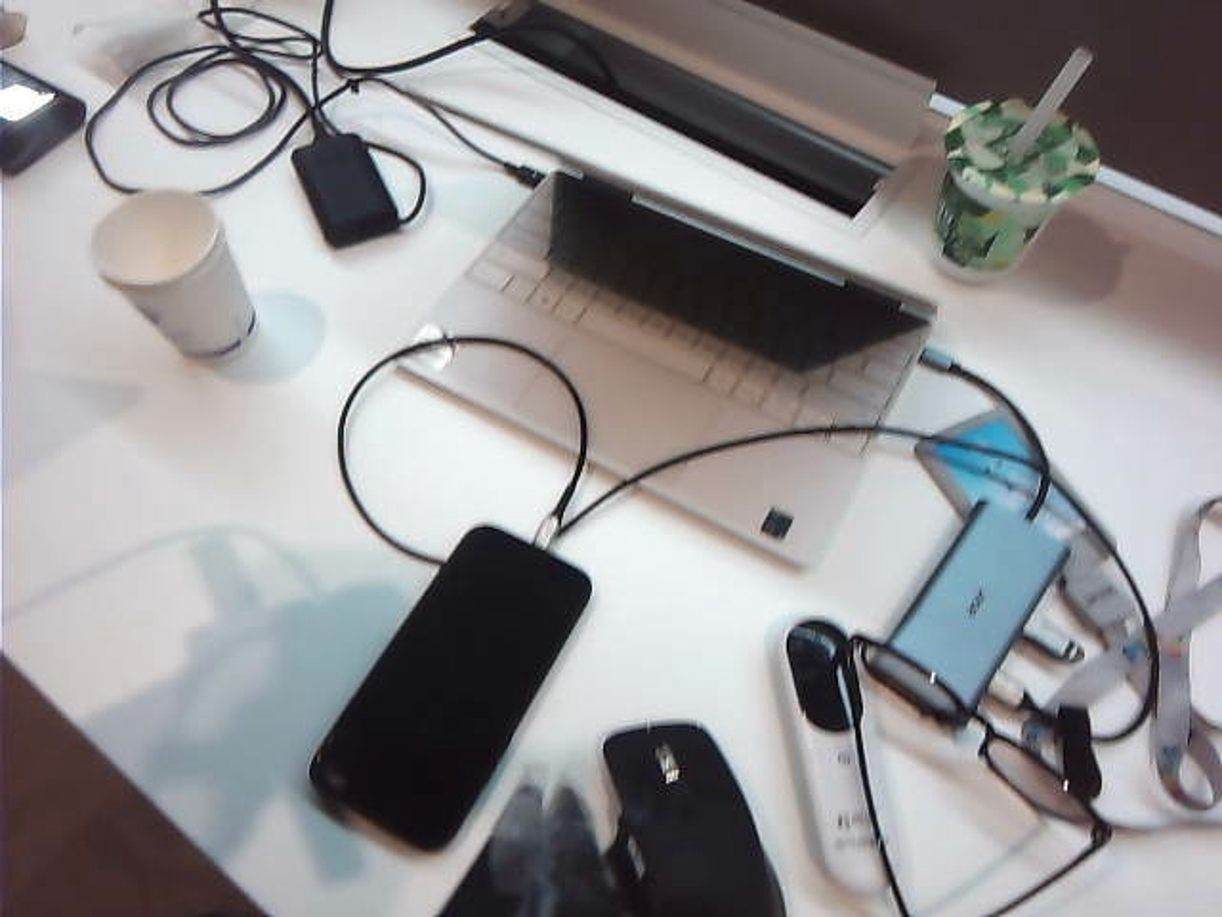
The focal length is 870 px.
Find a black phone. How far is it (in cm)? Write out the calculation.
Location: (453, 679)
Edges: (372, 823), (528, 542)
Span in the image = sqrt((528 - 372)^2 + (823 - 542)^2) = 321 px
Real span: about 16.0 cm
Distance = focal length * real span / span in the image = 870 * 16.0 / 321 = 43.4 cm
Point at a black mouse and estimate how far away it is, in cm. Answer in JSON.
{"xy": [690, 820], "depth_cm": 39.0}
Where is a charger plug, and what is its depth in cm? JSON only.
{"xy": [552, 537], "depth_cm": 49.8}
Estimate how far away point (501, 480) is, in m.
0.522
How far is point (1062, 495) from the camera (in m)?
0.508
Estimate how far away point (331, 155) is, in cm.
63.3
